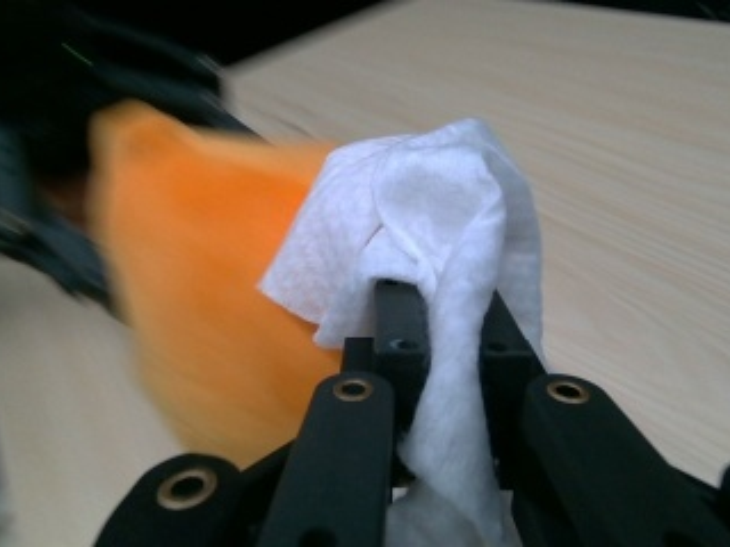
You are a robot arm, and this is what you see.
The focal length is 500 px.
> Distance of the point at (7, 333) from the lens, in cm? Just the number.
29.4
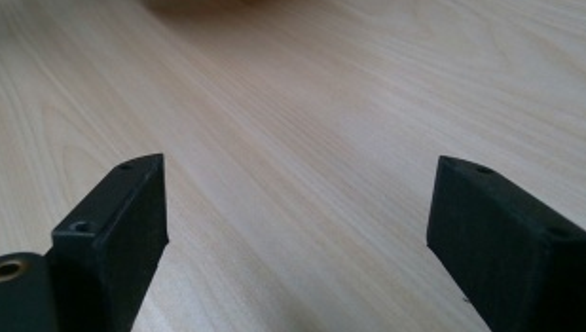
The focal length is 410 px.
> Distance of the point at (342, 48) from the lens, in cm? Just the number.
20.3
